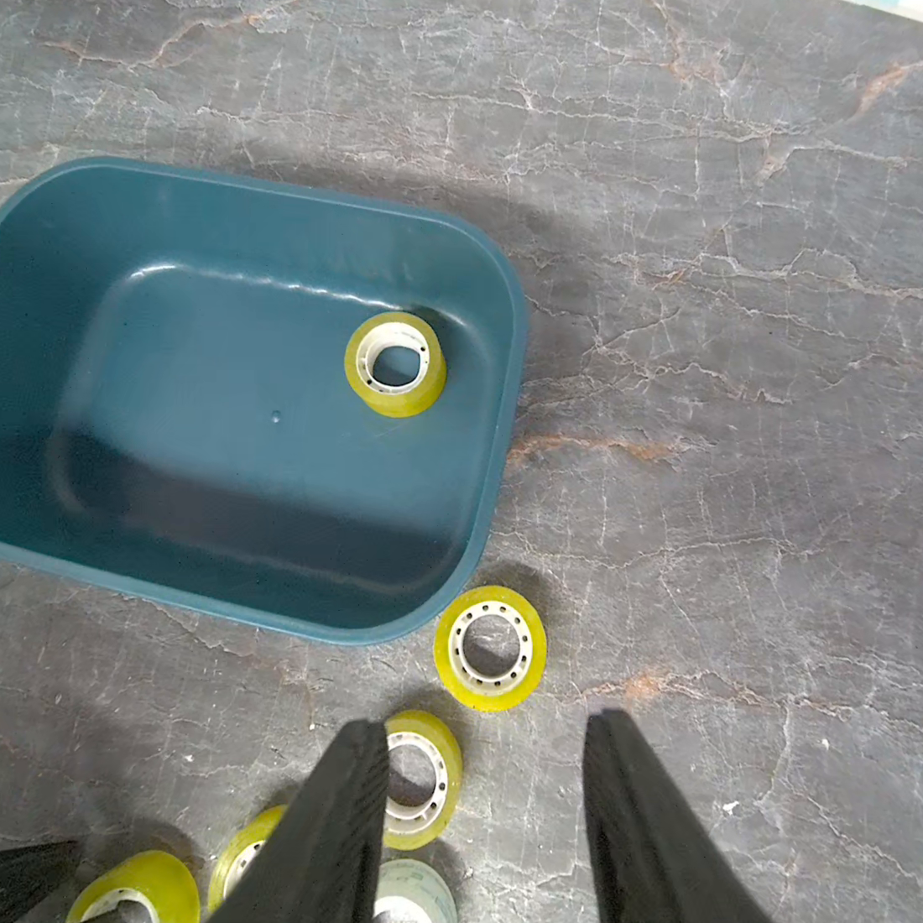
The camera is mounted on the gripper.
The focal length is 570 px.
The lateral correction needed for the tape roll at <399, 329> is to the left.
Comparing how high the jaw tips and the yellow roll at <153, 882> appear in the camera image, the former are higher.
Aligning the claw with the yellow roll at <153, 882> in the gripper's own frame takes 138 mm left and 167 mm down.
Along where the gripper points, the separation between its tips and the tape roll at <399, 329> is 209 mm.
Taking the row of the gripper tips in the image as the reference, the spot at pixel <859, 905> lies below it.
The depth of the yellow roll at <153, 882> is 233 mm.
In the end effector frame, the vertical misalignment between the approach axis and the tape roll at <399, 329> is 11 mm up.
